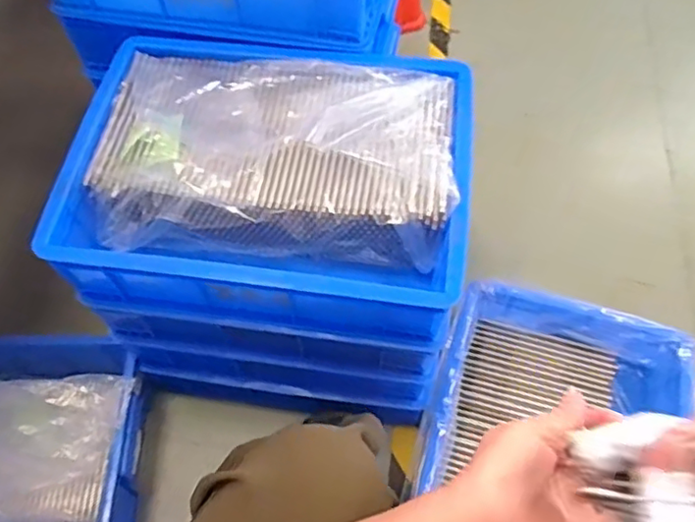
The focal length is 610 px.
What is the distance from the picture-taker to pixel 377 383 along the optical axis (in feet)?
2.711

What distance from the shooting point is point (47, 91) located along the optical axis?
1243 mm

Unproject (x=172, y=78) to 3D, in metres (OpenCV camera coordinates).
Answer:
(-0.199, -0.208, 0.680)

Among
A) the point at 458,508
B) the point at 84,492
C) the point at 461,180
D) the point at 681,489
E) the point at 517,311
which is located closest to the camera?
the point at 681,489

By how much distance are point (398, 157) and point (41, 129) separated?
3.096 ft

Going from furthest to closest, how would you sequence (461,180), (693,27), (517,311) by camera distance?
(693,27) > (517,311) > (461,180)

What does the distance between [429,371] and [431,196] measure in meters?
0.229

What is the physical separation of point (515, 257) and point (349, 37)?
55.3 cm

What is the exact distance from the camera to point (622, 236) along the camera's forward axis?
3.436 ft

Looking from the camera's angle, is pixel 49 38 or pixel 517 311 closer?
pixel 517 311

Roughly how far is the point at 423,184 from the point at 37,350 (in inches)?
23.02

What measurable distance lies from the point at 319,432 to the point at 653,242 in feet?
2.629

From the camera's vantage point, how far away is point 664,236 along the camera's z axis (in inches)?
40.37

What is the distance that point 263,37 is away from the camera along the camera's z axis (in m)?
0.712

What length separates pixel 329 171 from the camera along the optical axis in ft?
2.050

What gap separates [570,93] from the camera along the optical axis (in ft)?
3.940

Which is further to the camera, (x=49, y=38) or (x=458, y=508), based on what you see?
(x=49, y=38)

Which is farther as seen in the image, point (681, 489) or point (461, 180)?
point (461, 180)

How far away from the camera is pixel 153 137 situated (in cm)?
62.9

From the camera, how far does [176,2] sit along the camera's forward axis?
70.9 centimetres

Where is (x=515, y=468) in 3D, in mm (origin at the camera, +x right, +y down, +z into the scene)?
(96, 118, 356)

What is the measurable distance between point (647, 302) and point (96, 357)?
2.790 ft

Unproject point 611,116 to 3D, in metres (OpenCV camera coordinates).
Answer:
(0.489, -0.270, 1.161)
